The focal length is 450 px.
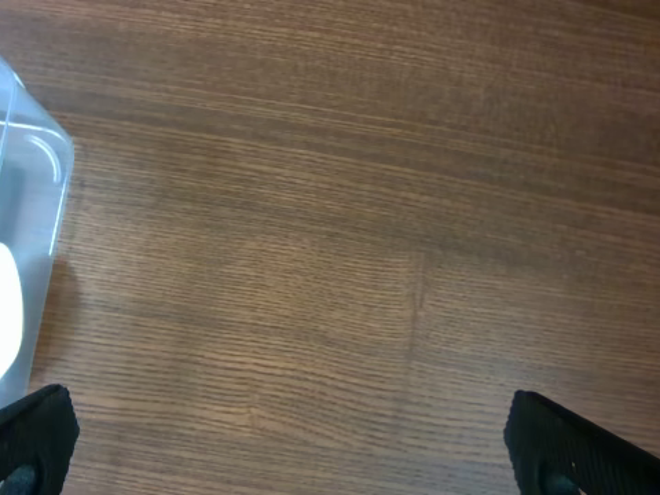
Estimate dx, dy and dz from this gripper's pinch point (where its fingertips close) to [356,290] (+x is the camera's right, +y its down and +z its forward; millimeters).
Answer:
(22, -12, 137)

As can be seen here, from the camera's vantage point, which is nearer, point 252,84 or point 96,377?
point 96,377

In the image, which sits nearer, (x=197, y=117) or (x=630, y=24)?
(x=197, y=117)

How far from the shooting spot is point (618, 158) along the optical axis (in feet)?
0.863

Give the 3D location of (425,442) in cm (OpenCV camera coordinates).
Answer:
(4.7, 9.6, 22.5)

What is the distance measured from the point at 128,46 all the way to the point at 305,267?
0.506 ft

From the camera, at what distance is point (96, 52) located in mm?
229

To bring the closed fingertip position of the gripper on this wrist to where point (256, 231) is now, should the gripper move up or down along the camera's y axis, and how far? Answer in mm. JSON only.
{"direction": "up", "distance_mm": 43}

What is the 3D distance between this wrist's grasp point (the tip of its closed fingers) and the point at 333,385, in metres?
0.133

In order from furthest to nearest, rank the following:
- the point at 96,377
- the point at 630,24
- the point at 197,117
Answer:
the point at 630,24 > the point at 197,117 > the point at 96,377

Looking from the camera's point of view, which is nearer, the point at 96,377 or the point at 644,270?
the point at 96,377

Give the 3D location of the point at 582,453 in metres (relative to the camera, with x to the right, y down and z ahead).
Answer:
(0.040, 0.033, 0.075)

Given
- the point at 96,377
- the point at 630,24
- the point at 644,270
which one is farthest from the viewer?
the point at 630,24

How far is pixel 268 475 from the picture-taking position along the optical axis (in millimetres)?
213

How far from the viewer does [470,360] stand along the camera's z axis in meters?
0.235

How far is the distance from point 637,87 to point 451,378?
200 millimetres

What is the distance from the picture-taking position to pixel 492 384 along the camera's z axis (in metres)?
0.234

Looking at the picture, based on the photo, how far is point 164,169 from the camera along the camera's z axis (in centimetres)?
22.6

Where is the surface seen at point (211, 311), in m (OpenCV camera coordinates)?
(-0.060, 0.032, 0.219)

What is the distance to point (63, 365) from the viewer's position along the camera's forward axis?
20.6 centimetres

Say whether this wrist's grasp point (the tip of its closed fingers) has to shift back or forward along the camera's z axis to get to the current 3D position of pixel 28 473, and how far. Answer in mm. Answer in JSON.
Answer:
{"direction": "back", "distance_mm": 18}

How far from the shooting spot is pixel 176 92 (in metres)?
0.233

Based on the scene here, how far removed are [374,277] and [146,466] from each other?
14.5 centimetres

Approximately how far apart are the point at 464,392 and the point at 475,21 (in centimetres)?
20.7

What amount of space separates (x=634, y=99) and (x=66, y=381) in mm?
343

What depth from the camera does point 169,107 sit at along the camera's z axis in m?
0.231

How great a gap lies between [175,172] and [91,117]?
54mm
